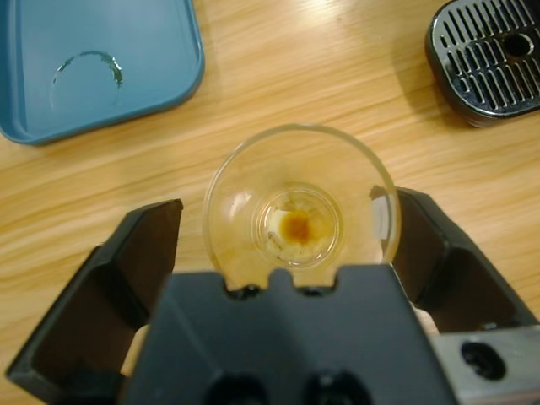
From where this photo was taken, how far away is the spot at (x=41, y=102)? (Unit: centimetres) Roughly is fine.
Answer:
The depth is 19 centimetres.
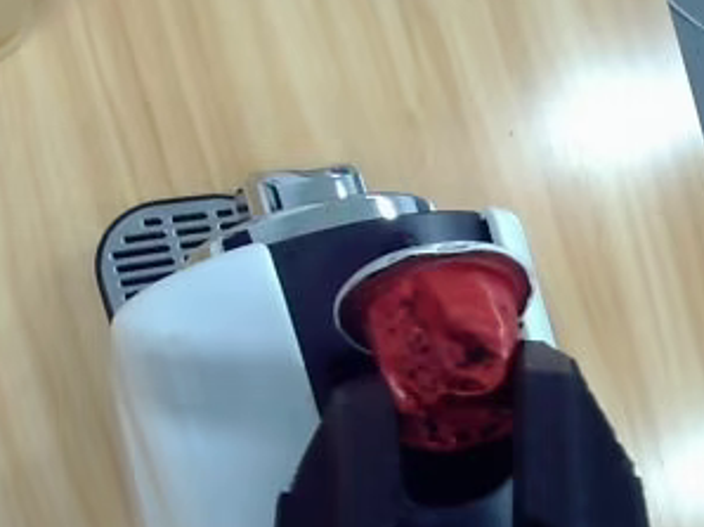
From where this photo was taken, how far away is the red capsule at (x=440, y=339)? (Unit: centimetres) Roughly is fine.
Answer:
The depth is 11 centimetres.
